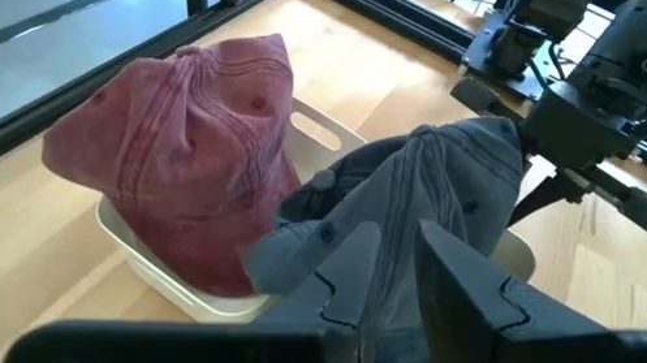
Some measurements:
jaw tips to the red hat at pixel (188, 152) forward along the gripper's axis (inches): 6.3
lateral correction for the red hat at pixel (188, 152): left
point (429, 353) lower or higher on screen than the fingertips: lower
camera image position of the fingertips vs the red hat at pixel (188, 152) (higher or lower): lower
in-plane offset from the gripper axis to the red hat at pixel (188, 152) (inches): 4.4 left / 1.1 down
